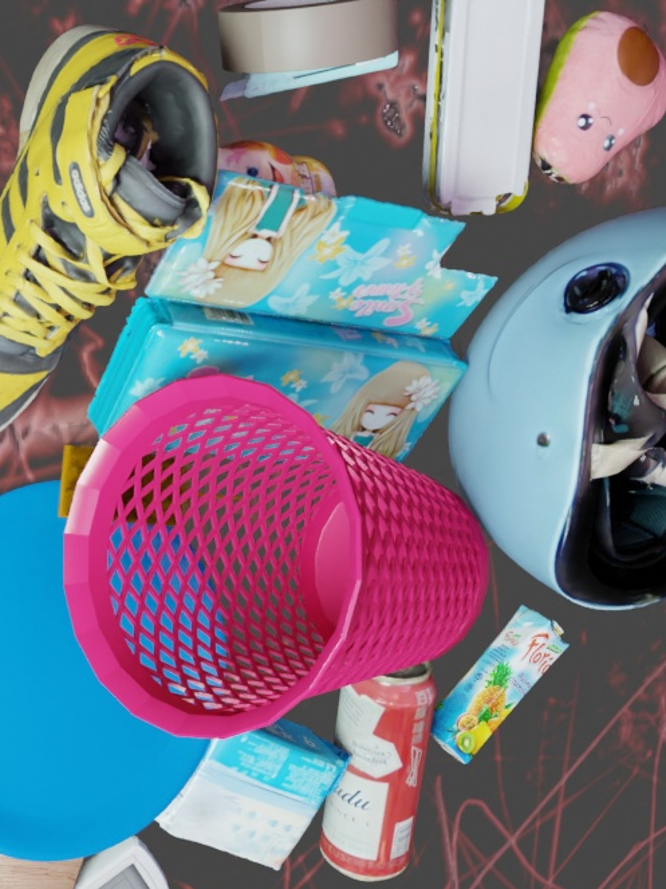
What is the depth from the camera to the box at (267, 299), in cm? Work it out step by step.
Edge pixels: (90, 419), (495, 278)
Physical size parallel to the image plane ≈ 25.0 cm
Size in the image = sqrt((495 - 90)^2 + (419 - 278)^2) = 429 px
Focal length ≈ 1230 px
Distance = focal length * physical size / size in the image = 1230 * 25.0 / 429 = 71.7 cm
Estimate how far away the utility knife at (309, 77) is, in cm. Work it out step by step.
Edge pixels: (222, 90), (398, 62)
Physical size parallel to the image plane ≈ 10.3 cm
Size in the image = sqrt((398 - 222)^2 + (90 - 62)^2) = 178 px
Distance = focal length * physical size / size in the image = 1230 * 10.3 / 178 = 71.2 cm
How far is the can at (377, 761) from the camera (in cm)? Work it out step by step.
Edge pixels: (391, 674), (362, 882)
Physical size parallel to the image plane ≈ 15.2 cm
Size in the image = sqrt((391 - 362)^2 + (882 - 674)^2) = 210 px
Distance = focal length * physical size / size in the image = 1230 * 15.2 / 210 = 89.0 cm
